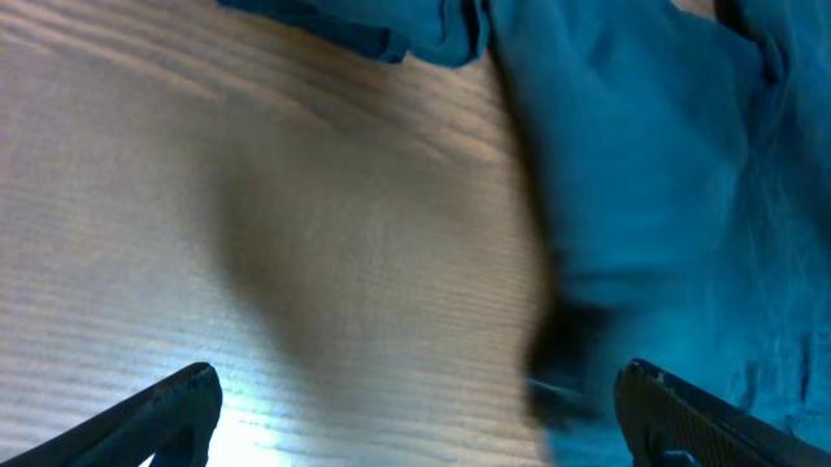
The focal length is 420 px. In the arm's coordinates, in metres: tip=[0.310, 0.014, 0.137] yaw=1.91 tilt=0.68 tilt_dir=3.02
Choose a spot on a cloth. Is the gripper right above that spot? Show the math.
Cloth: pixel (673, 101)
Going straight down, the gripper lands at: (326, 330)
Gap right in the image: about 0.252 m
Gap up in the image: about 0.168 m
Image right, in the arm's axes = (cos(yaw), sin(yaw)) = (cos(1.91), sin(1.91)) = (-0.333, 0.943)
Image up, in the arm's axes = (-sin(yaw), cos(yaw)) = (-0.943, -0.333)
Move = gap right * image right + gap up * image up = 0.252 * (-0.333, 0.943) + 0.168 * (-0.943, -0.333) = (-0.242, 0.182) m
New position = tip + move = (0.310, 0.014) + (-0.242, 0.182) = (0.068, 0.196) m
Distance to move = sqrt((-0.242)^2 + 0.182^2) = 0.303 m
Lined up (within 0.02 m)? 0.303 >= 0.02, so no
